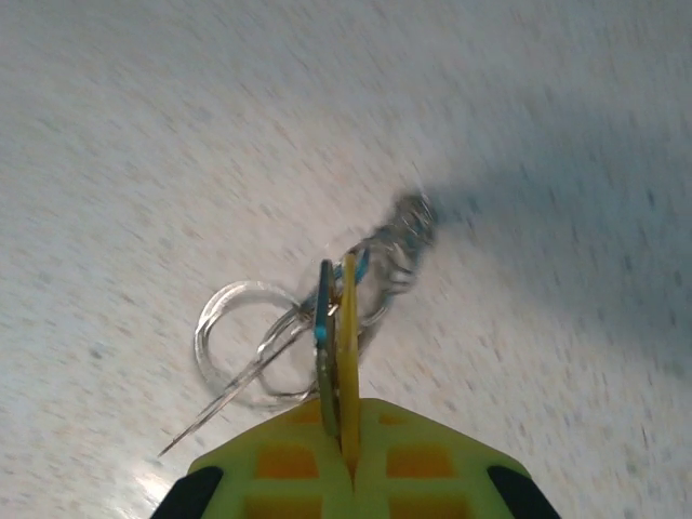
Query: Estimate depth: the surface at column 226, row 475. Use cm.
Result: It's 6.2 centimetres away.
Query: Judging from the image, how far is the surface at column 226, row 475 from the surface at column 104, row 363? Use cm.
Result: Looks like 21.1 centimetres.
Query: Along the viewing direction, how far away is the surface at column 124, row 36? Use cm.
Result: It's 28.8 centimetres away.
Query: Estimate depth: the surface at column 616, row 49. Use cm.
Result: 20.9 centimetres or so.
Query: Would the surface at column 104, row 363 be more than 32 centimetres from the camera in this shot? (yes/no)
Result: no
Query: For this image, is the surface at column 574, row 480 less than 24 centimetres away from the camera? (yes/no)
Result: yes
